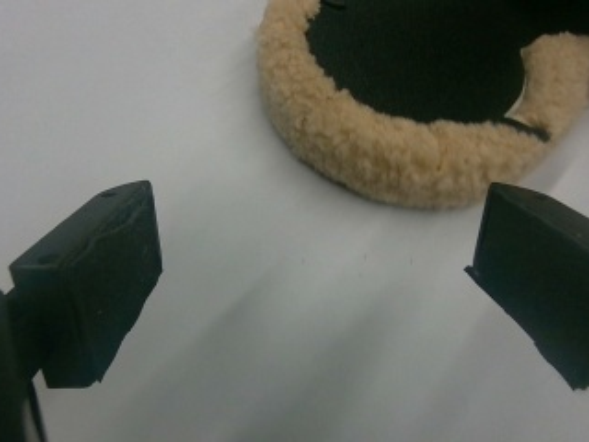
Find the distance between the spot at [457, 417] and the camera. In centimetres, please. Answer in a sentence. Its depth is about 11.9 cm.
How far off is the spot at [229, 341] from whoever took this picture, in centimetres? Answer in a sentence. It's 12.5 cm away.
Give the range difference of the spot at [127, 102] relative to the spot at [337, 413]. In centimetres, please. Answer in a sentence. The gap is 5.2 cm.
